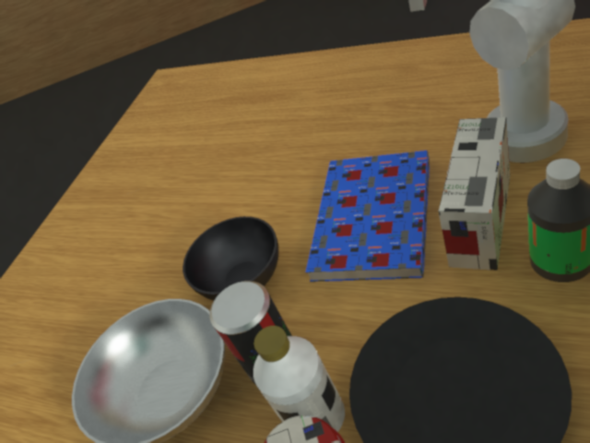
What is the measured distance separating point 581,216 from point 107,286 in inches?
25.26

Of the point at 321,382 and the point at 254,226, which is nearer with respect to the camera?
the point at 321,382

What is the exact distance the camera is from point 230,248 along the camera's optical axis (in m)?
0.814

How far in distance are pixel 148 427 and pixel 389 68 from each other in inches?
28.14

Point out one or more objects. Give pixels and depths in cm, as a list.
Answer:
- plate (459, 377): 59.5 cm
- box (476, 194): 63.2 cm
- bottle (295, 378): 52.5 cm
- bowl (148, 374): 72.1 cm

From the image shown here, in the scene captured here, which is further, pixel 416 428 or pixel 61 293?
pixel 61 293

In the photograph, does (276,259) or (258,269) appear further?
(258,269)

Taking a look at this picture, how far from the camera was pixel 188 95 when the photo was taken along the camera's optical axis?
1.195 m

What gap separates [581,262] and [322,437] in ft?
1.106

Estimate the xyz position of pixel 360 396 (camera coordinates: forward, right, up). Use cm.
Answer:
(60.1, 6.8, -18.1)

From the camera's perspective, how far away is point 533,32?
0.645 metres

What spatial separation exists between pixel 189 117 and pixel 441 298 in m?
0.673

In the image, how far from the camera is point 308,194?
869 millimetres

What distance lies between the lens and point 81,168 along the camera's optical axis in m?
2.672

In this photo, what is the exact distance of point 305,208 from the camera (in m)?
0.850

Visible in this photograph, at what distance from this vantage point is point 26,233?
243.9cm

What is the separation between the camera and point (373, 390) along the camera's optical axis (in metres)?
0.605

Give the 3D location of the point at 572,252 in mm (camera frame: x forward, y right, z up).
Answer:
(602, 288, -32)
